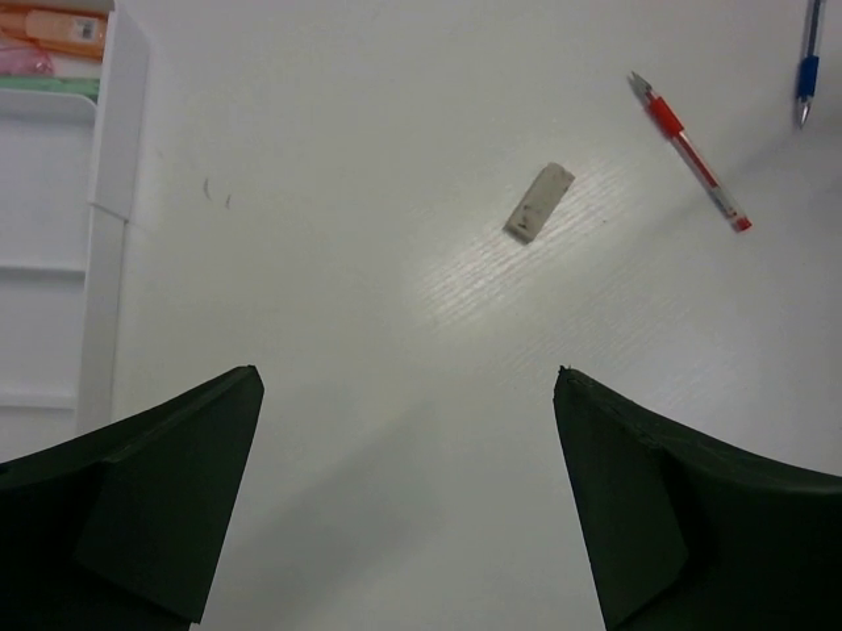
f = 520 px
**Question:** In the camera's view, shifting the gripper which way, left or right, would widen the sideways gap to the beige eraser?
**Answer:** left

**Question:** If the gripper's lateral error is its position minus the red pen at (659, 111)'s, with leftward positive in the camera view, is that error positive or negative?
**Answer:** positive

**Question:** Suppose the blue pen at (808, 72) is dragged straight away from the red pen at (659, 111). Which way does it move in the camera's view, left or right?
**Answer:** right

**Question:** If you swept your eyes up from the bottom edge of the picture, which of the beige eraser or the blue pen at (808, 72) would you come to first?
**Answer:** the beige eraser

**Question:** Would rotating the camera to the right push the white divided tray at (69, 147) further from the centre of view?
**Answer:** yes

**Question:** With image x growing to the right, if the target is the blue pen at (808, 72) and the gripper is at the beige eraser, is the error (target x minus gripper x) negative or positive?
**Answer:** positive

